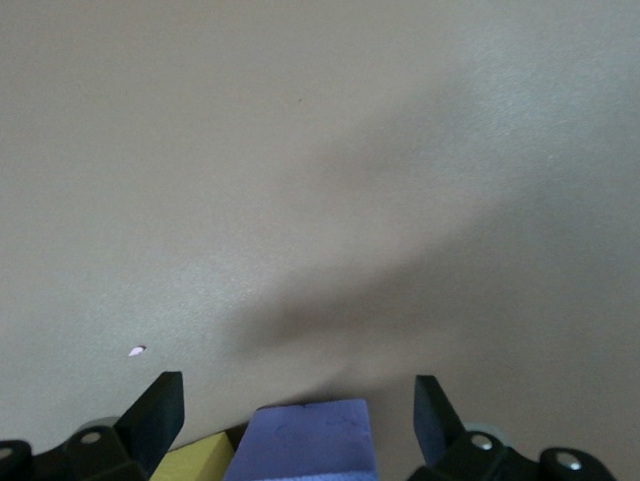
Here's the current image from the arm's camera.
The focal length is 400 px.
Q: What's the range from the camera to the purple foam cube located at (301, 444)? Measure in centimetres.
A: 16.8 cm
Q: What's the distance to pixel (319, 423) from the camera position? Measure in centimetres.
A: 18.3 cm
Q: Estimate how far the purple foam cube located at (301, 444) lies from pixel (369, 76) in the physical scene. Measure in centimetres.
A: 17.7 cm
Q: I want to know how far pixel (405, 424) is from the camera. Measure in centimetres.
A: 20.4 cm
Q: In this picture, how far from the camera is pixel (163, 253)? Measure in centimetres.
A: 20.6 cm
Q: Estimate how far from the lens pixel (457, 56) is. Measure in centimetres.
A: 19.7 cm
